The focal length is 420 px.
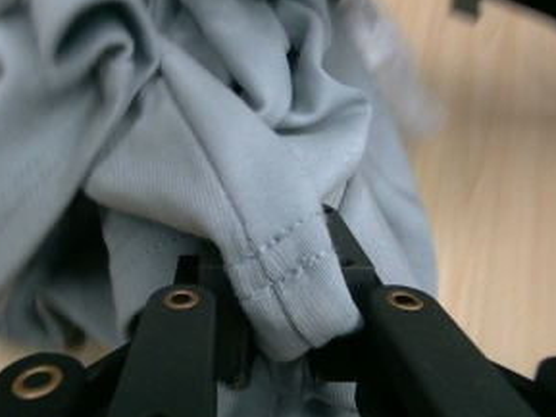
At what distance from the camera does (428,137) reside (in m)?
0.247

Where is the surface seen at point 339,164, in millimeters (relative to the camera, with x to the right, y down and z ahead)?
(14, -10, 99)

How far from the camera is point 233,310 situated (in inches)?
2.96

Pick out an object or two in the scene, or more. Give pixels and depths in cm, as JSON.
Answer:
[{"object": "stitched hem", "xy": [285, 266], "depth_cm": 7.5}]

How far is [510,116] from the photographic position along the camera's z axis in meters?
0.277

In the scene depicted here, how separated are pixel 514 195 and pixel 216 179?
0.699ft

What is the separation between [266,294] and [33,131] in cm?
6.4

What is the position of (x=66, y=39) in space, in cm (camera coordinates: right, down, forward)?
(-4.6, -3.7, 8.5)

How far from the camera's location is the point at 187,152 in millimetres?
82

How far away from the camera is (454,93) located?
275mm

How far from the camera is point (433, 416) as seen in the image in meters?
0.050

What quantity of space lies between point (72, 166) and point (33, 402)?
0.055 meters

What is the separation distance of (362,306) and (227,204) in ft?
0.099

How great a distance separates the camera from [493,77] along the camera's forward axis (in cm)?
29.4

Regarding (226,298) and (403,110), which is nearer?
(226,298)

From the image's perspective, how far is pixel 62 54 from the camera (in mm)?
86

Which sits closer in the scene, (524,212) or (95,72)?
(95,72)

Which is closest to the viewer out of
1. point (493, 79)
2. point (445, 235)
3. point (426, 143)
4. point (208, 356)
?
point (208, 356)
